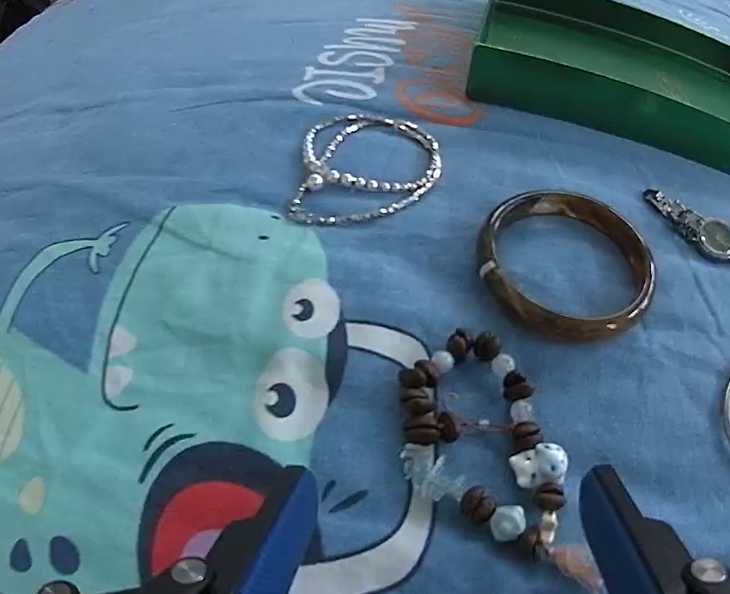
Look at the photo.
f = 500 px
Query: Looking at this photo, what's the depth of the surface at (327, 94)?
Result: 26.8 centimeters
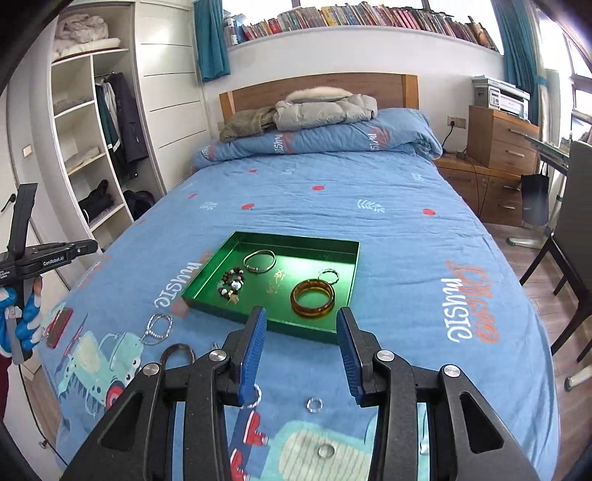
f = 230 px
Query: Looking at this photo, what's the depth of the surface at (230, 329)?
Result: 35.4 centimeters
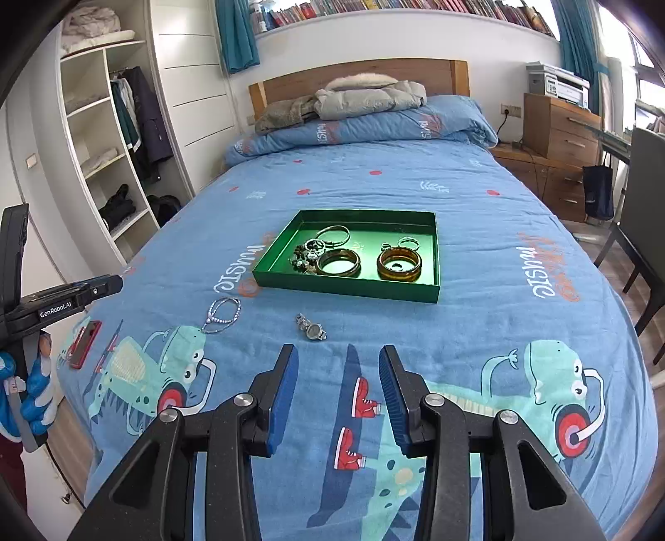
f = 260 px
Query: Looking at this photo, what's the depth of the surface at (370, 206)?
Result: 61.0 centimeters
